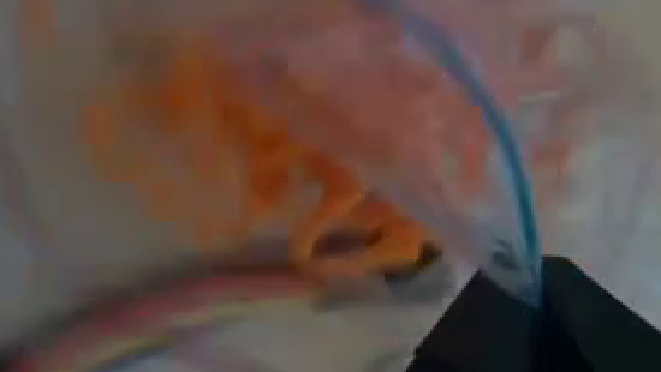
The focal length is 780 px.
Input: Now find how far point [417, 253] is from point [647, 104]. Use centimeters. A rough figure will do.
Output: 9
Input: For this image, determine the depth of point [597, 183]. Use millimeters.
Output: 232
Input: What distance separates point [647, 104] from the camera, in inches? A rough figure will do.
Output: 9
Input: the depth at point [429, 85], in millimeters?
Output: 212
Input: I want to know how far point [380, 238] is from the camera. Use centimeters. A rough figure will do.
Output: 21
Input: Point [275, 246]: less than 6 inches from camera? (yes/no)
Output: no
